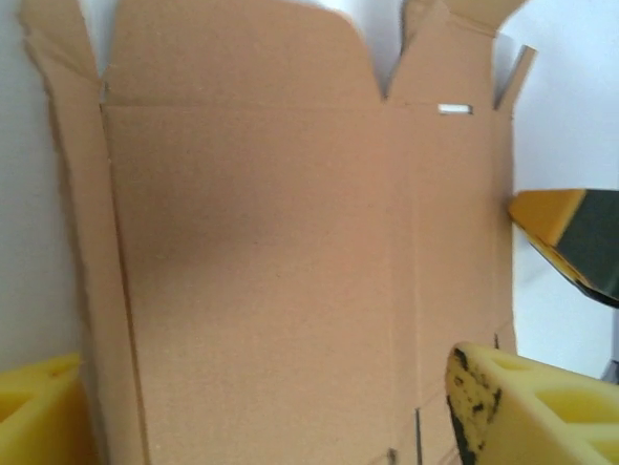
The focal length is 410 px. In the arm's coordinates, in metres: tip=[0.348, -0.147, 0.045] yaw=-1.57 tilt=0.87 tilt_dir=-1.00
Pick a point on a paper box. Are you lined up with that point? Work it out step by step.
Paper box: at (262, 255)
Spot straight below the gripper: (208, 333)
Error right in the picture ≈ 0.020 m
Error up in the picture ≈ 0.020 m
Picture right, in the arm's axes = (cos(yaw), sin(yaw)) = (cos(-1.57), sin(-1.57)) = (0.001, -1.000)
Picture up, in the arm's axes = (-sin(yaw), cos(yaw)) = (1.000, 0.001)
Move = error right × picture right + error up × picture up = 0.020 × (0.001, -1.000) + 0.020 × (1.000, 0.001) = (0.020, -0.020) m
Target = tip + move = (0.348, -0.147) + (0.020, -0.020) = (0.368, -0.167) m
Distance to move = √(0.020² + (-0.020)²) = 0.028 m
Lined up (within 0.02 m)? 0.028 ≥ 0.02, so no
